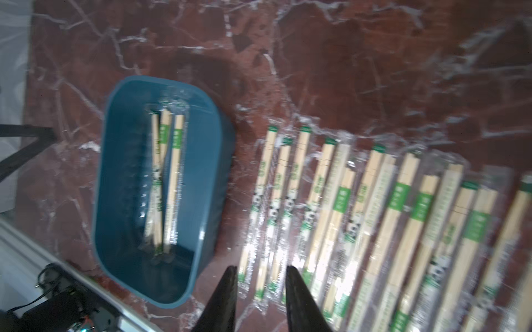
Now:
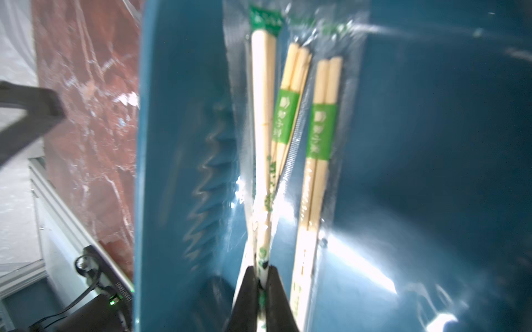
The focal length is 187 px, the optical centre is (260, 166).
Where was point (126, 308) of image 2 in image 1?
[82, 297]
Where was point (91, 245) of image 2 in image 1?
[52, 263]
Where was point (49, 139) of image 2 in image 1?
[22, 189]
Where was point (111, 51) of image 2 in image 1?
[78, 124]
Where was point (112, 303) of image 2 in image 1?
[72, 294]
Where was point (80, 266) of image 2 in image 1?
[41, 281]
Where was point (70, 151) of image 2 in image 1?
[41, 191]
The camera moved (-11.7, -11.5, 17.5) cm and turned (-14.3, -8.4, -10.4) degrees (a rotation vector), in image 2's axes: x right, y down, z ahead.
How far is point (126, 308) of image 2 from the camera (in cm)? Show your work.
Match in image 1: (82, 297)
Lens distortion: small, but non-square pixels can throw off triangulation
Estimated depth ≈ 26.3 cm
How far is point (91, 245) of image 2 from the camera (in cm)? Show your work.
Match in image 1: (52, 263)
Lens distortion: small, but non-square pixels can throw off triangulation
Estimated depth ≈ 29.9 cm
